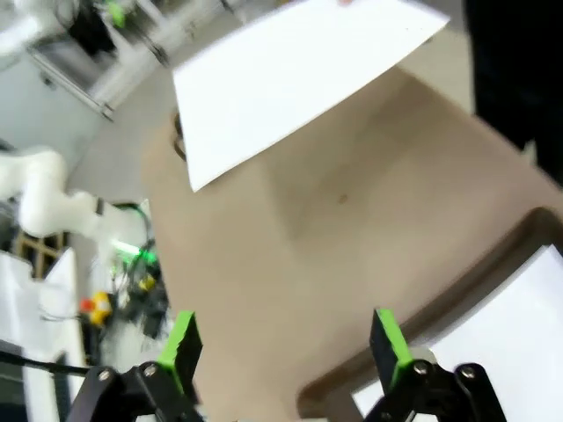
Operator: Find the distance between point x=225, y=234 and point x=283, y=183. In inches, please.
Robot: Estimated: 5.2 in.
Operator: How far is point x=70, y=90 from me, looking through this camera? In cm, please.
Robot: The camera is 330.4 cm from point x=70, y=90.
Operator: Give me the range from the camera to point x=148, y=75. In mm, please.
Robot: Approximately 3686 mm.
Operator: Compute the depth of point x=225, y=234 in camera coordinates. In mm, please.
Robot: Depth: 541 mm.
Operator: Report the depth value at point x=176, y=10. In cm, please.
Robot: It's 335.6 cm away.
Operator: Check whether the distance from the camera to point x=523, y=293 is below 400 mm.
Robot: Yes
